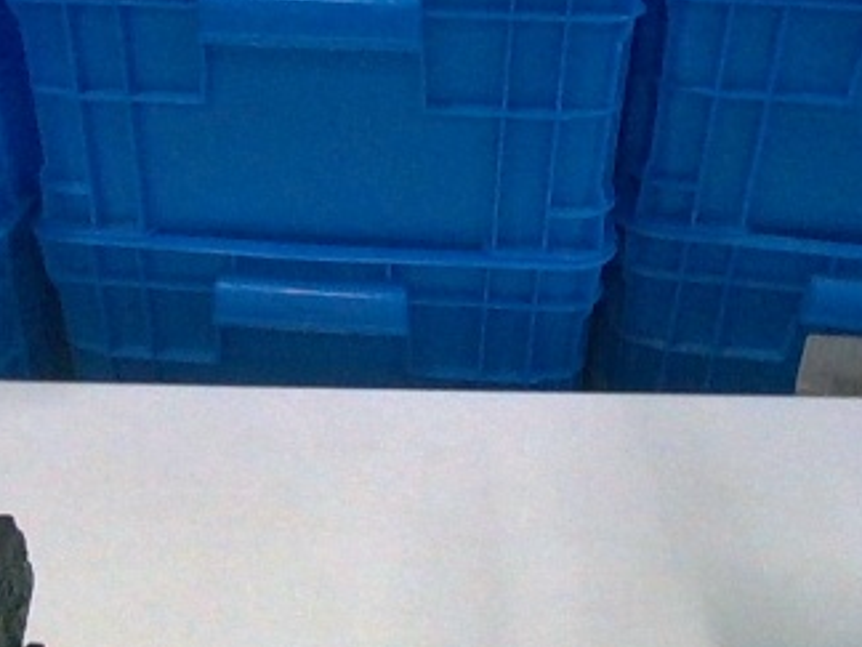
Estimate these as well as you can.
Question: What is the separation between the fingertips and the blue box at (408,89)? Reply in plain English.
Answer: The gap from the gripper tips to the blue box at (408,89) is around 447 millimeters.

